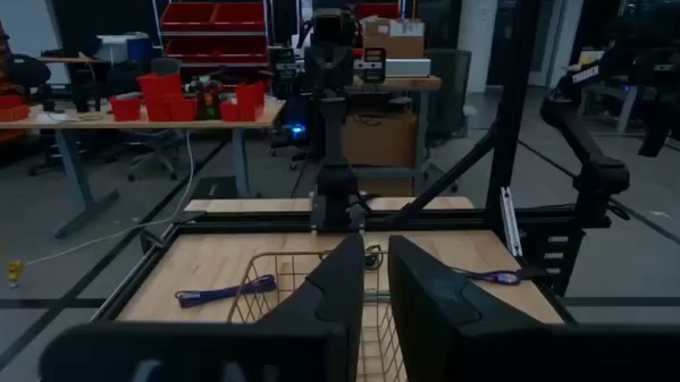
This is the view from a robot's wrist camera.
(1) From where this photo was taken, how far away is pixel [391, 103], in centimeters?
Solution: About 265 cm.
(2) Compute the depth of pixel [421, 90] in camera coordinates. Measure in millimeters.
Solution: That's 2322 mm.
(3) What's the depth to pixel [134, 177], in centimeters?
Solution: Pixel [134, 177] sits about 346 cm away.
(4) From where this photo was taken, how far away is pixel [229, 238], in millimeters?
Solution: Somewhere near 831 mm.
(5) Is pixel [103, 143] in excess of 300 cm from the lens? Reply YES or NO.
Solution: YES
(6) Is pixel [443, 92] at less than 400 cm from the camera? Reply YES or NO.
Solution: YES
